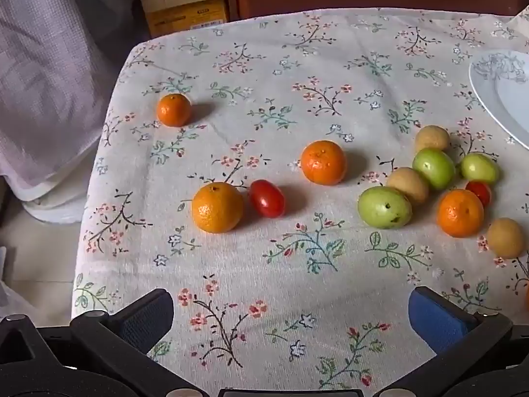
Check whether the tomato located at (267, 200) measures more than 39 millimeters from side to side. No.
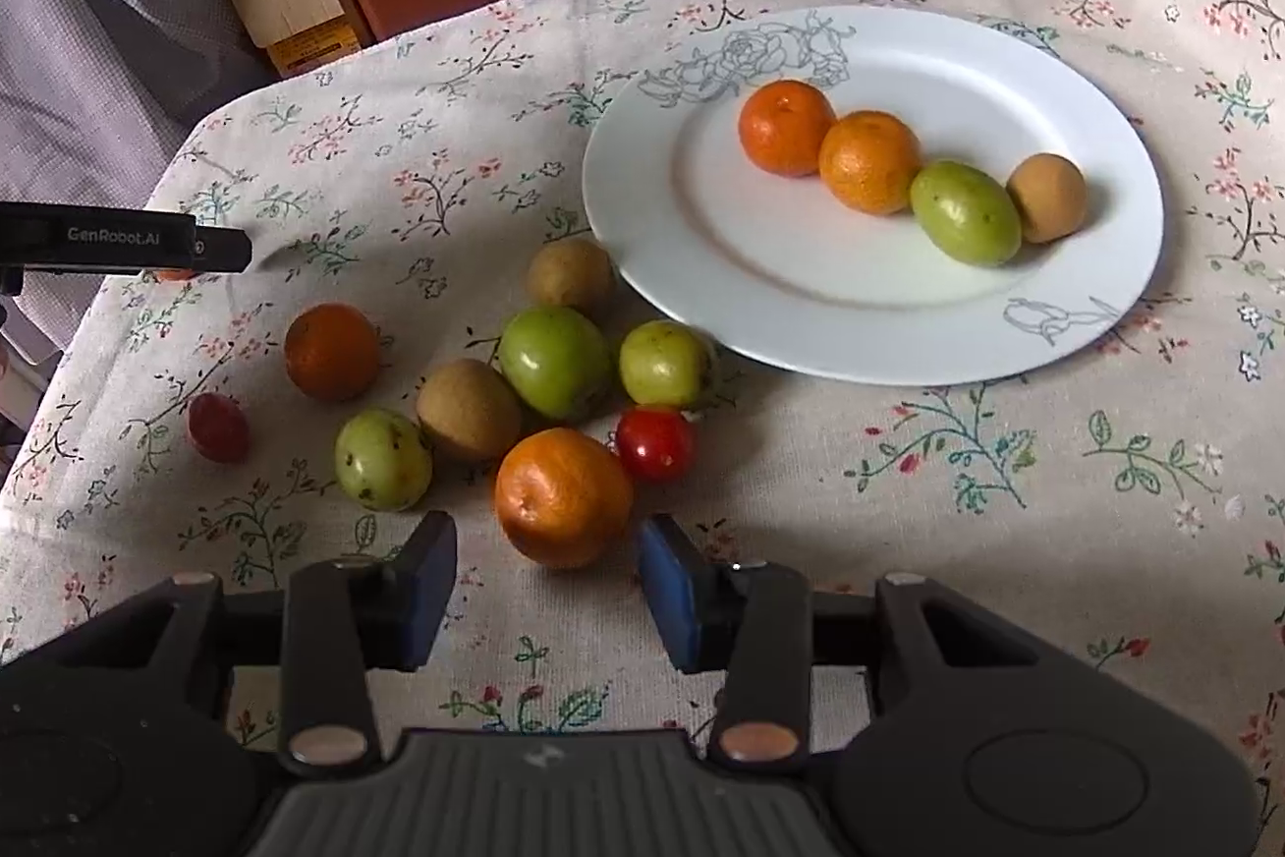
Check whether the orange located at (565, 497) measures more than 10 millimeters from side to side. Yes.
